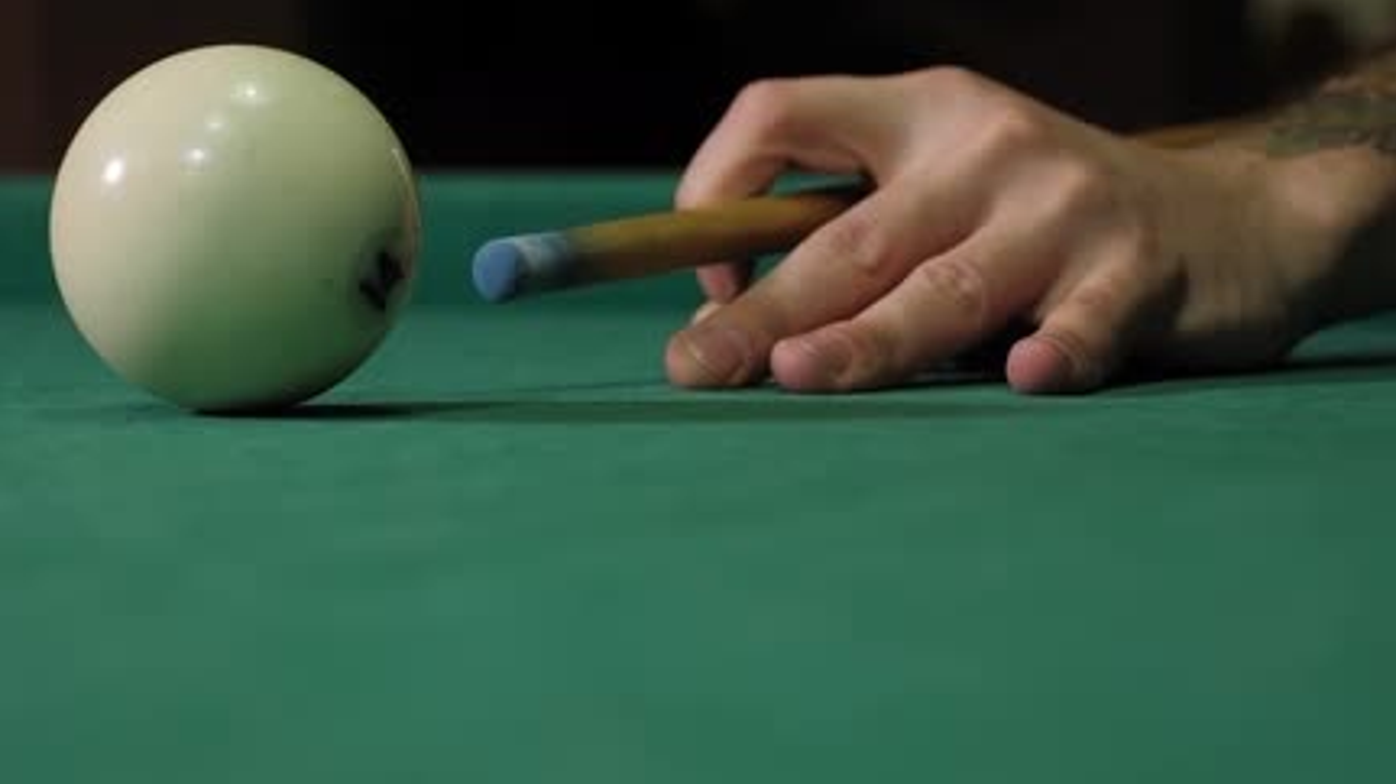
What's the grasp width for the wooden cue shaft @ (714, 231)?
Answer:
0.011m.
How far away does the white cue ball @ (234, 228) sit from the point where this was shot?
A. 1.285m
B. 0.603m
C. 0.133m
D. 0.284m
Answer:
B
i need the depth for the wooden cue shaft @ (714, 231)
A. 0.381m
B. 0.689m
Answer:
B
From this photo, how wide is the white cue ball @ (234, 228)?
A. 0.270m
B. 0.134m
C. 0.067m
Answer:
C
